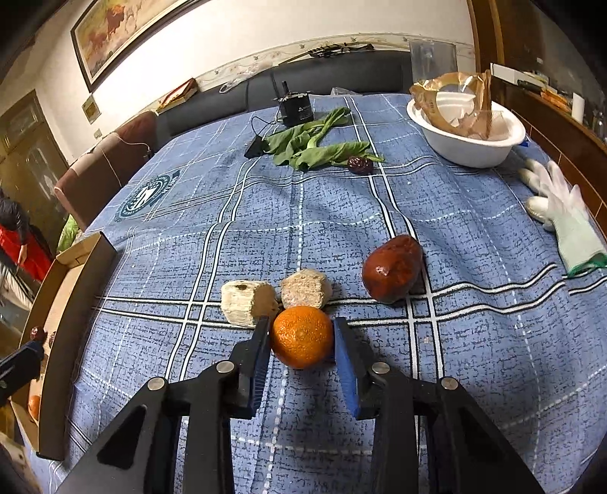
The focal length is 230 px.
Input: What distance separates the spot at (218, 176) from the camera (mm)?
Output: It's roughly 296 mm from the lens.
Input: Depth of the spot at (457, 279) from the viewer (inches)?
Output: Depth: 4.6 in.
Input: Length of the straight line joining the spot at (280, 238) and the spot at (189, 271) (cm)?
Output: My estimate is 8.6 cm.
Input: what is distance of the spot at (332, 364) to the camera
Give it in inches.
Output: It's 4.6 in away.
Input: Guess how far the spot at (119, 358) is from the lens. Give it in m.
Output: 0.145 m.
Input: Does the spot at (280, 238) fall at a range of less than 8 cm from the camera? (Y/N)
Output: N
